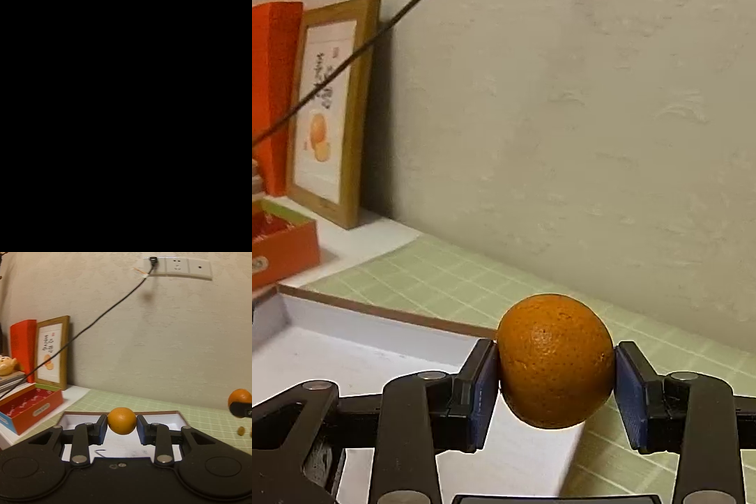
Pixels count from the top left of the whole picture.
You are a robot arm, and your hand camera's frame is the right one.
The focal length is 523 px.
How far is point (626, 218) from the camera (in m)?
0.547
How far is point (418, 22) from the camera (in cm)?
67.4
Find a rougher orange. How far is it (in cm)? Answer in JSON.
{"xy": [556, 360], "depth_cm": 12.7}
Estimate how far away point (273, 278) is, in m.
0.564
